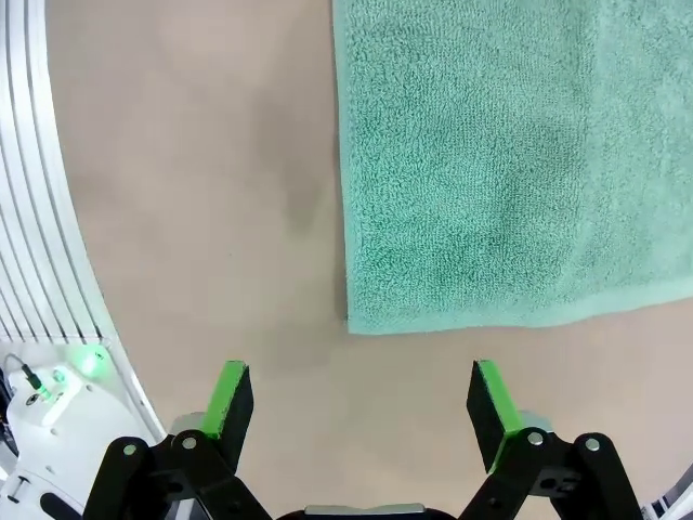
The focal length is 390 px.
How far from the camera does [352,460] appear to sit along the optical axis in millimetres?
258

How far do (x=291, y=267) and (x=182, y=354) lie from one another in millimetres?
90

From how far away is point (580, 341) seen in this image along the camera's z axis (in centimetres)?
21.4

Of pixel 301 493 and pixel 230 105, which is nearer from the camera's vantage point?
pixel 230 105

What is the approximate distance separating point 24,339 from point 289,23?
507 millimetres

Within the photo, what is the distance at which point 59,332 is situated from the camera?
375 mm

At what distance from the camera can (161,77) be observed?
0.145 meters

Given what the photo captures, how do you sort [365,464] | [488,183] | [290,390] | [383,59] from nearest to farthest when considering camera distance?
[383,59], [488,183], [290,390], [365,464]

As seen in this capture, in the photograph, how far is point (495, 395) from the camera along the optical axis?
0.117 metres

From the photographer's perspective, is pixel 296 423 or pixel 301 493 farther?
pixel 301 493

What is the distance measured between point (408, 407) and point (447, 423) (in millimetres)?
33

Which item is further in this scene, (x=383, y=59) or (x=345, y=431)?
(x=345, y=431)

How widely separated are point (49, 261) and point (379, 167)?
14.78 inches

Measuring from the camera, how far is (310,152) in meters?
0.163

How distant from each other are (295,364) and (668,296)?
0.819 feet

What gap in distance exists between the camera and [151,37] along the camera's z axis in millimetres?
136

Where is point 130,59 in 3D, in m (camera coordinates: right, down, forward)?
(-0.098, -0.094, 0.140)

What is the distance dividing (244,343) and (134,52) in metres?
0.159

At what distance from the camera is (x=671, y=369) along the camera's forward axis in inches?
9.28

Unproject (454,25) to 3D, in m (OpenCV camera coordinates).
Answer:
(0.044, -0.101, 0.138)

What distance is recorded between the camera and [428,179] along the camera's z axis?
0.554ft

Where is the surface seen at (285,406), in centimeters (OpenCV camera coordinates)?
(-3.9, 8.6, 23.1)

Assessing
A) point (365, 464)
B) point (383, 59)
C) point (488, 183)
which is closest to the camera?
point (383, 59)
